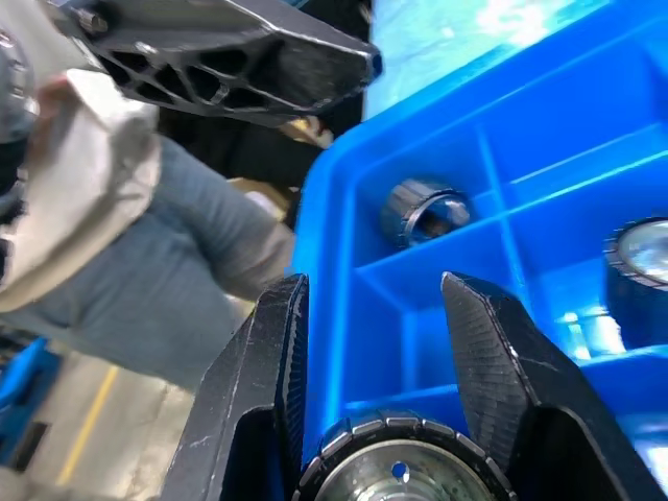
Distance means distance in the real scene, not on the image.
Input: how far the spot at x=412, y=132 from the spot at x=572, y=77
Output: Roughly 5.9cm.
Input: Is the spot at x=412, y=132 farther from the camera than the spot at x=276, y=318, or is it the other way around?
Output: The spot at x=412, y=132.
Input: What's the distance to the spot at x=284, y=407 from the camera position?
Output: Roughly 6.4cm.
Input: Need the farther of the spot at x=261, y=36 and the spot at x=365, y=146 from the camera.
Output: The spot at x=365, y=146.
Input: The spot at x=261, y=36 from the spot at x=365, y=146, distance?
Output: Roughly 9.5cm.
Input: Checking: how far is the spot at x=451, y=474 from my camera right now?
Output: Roughly 6.4cm.
